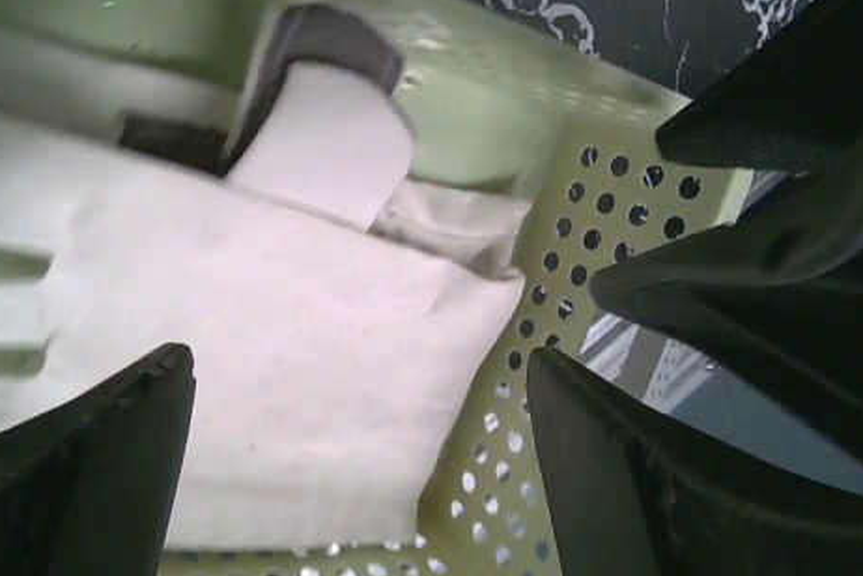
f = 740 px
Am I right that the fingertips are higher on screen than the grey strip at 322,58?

No.

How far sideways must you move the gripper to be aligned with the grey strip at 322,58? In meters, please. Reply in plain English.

The left-right offset of the grey strip at 322,58 with respect to the end effector is 0.010 m to the left.

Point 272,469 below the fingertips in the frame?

Yes.

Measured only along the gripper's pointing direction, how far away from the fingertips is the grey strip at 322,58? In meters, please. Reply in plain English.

Counting only the direction the gripper points, the grey strip at 322,58 is ahead of the jaw tips by 0.080 m.

